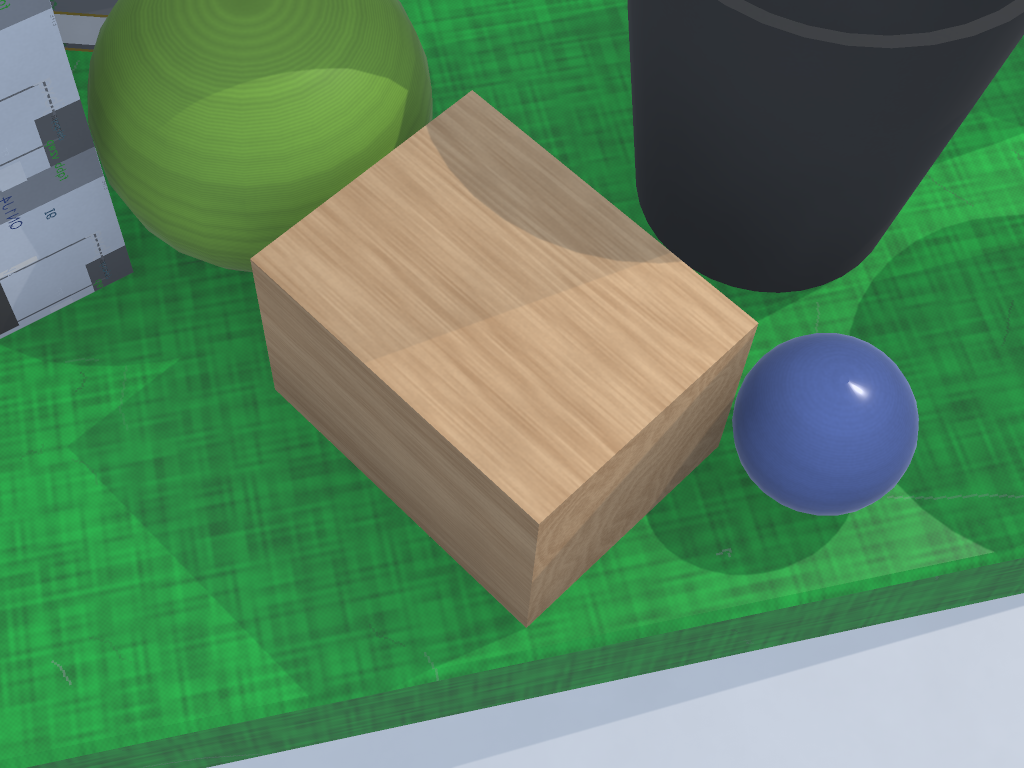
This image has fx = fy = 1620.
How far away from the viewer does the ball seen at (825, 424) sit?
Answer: Approx. 13.1 inches.
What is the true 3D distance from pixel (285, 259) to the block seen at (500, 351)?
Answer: Approx. 1.9 inches.
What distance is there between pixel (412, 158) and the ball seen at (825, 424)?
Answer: Approx. 4.0 inches.
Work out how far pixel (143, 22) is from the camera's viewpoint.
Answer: Approx. 13.4 inches.
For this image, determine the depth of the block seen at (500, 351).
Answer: Approx. 12.6 inches.
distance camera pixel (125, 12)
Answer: Approx. 13.7 inches.
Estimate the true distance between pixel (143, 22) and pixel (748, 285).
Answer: Approx. 6.0 inches.
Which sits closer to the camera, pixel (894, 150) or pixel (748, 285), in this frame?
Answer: Pixel (894, 150).
